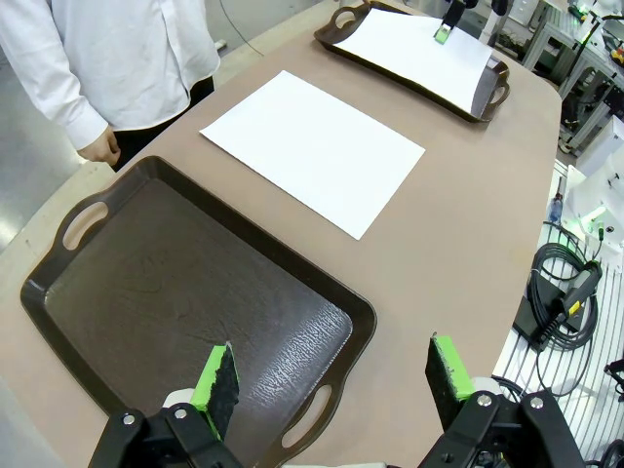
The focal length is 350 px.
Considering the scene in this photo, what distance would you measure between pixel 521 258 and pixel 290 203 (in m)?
0.357

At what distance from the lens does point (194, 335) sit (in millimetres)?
379

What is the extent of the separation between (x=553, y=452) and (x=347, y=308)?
34.1cm

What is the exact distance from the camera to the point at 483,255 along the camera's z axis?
18.46 inches

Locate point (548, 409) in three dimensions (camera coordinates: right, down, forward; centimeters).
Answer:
(7.0, 5.1, 7.9)

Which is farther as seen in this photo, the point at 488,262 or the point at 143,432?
the point at 488,262

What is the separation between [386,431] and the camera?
35.8 cm

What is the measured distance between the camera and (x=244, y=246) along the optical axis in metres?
0.433

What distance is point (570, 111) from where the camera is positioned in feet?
5.449

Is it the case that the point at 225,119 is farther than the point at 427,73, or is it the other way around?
the point at 427,73

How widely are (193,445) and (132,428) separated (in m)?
0.019

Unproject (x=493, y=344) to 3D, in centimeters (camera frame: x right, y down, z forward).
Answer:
(24.2, 14.0, 41.4)

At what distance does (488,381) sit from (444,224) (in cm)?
40.8

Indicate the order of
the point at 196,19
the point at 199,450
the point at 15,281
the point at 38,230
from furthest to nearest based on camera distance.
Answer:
the point at 38,230 > the point at 15,281 > the point at 196,19 > the point at 199,450

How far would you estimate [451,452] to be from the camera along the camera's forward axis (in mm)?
73

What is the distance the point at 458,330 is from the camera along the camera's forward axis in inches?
16.50

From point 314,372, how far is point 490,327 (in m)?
0.245

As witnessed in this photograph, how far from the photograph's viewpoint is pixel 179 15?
0.544 metres

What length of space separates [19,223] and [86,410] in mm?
1432

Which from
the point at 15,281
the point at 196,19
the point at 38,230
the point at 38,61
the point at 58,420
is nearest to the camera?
the point at 58,420

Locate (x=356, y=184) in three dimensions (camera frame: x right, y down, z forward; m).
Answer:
(0.063, -0.077, 0.496)

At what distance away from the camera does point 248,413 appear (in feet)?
1.142

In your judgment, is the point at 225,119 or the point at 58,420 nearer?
the point at 58,420
